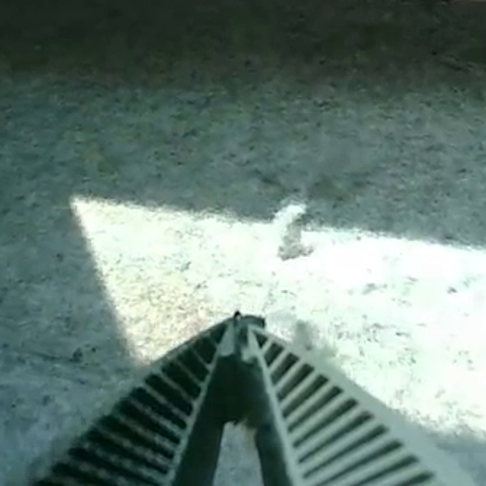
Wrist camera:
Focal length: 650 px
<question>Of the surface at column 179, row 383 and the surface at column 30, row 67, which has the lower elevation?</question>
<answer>the surface at column 30, row 67</answer>
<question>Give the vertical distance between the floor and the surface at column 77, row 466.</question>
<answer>~11.8 cm</answer>
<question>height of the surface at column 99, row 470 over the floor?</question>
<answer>~11.8 cm</answer>
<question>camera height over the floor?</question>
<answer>~20.2 cm</answer>
